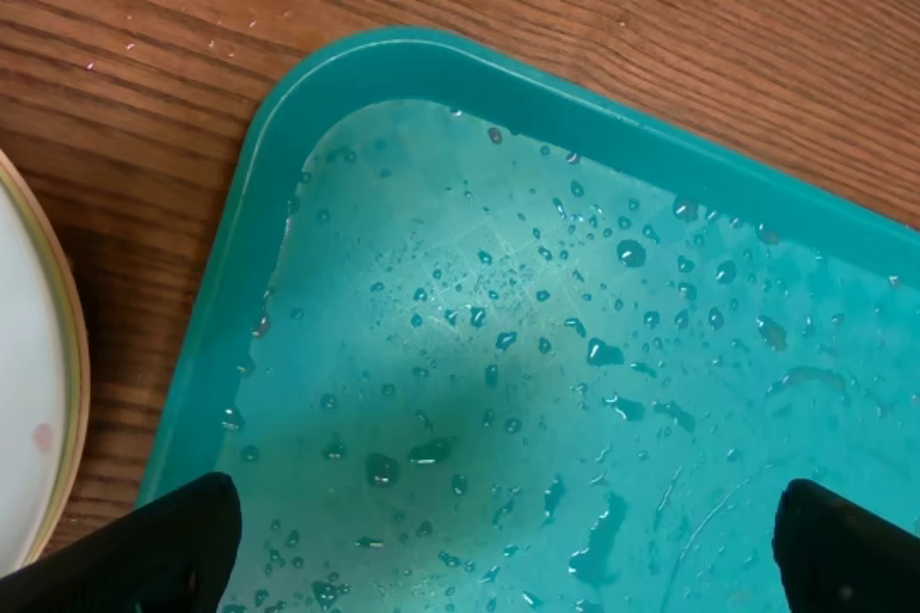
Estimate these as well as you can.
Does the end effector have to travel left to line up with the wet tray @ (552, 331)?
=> No
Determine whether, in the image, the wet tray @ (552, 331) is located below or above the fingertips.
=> Above
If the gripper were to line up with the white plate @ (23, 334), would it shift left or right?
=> Left
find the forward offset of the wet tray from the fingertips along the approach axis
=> Approx. 0.093 metres
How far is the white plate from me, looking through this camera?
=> Approx. 0.130 metres
